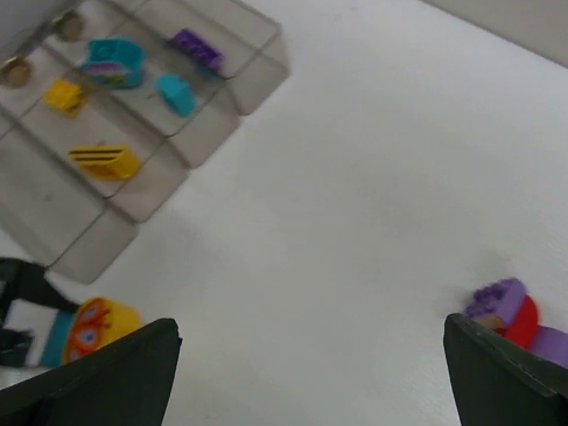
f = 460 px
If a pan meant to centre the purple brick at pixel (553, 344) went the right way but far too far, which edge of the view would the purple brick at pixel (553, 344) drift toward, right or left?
Left.
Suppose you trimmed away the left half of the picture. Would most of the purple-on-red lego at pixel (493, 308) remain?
Yes.
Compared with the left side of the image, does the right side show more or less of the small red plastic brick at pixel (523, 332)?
More.
